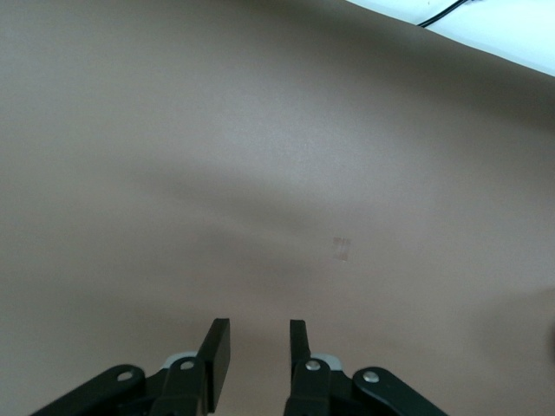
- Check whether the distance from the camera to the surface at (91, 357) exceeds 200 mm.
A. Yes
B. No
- A. Yes
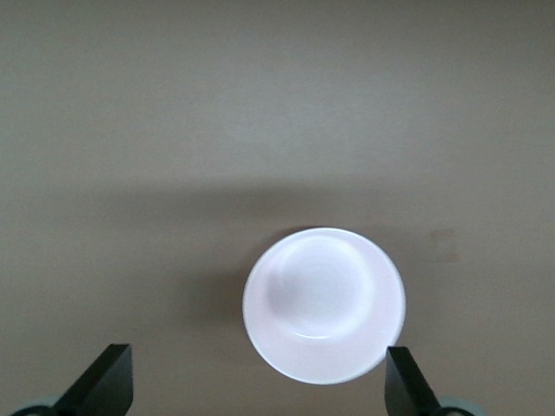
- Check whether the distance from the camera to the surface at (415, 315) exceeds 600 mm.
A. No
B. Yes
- A. No
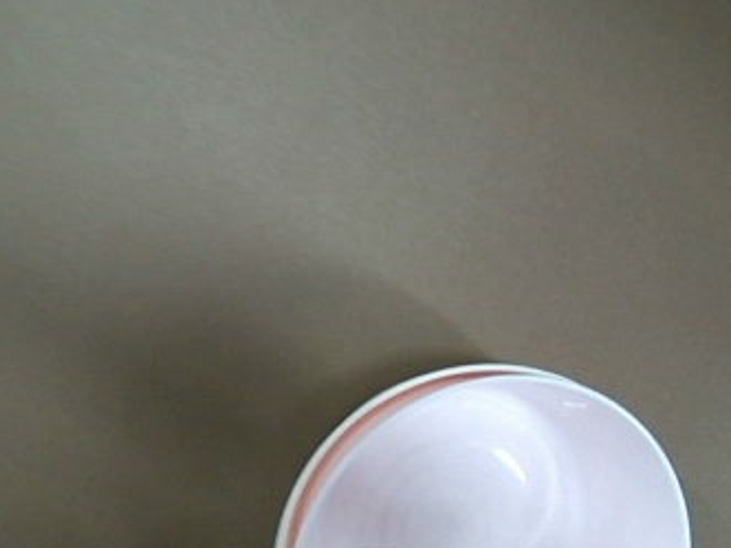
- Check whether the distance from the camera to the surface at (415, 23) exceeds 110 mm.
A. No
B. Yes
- B. Yes
